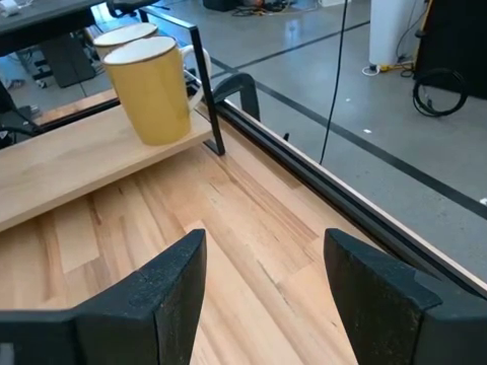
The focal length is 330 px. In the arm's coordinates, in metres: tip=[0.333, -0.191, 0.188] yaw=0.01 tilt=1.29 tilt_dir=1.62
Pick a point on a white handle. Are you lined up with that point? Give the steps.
White handle: pixel (187, 50)
Where the gripper would land if lowered straight down: below the picture
Gap right in the picture ≈ -0.077 m
Gap up in the picture ≈ 0.353 m
Picture right, in the arm's axes = (cos(yaw), sin(yaw)) = (cos(0.01), sin(0.01)) = (1.000, 0.010)
Picture up, in the arm's axes = (-sin(yaw), cos(yaw)) = (-0.010, 1.000)
Move = gap right × picture right + gap up × picture up = -0.077 × (1.000, 0.010) + 0.353 × (-0.010, 1.000) = (-0.081, 0.352) m
New position = tip + move = (0.333, -0.191) + (-0.081, 0.352) = (0.252, 0.161) m
Distance to move = √((-0.081)² + 0.352²) = 0.361 m
Lined up (within 0.02 m)? 0.361 ≥ 0.02, so no
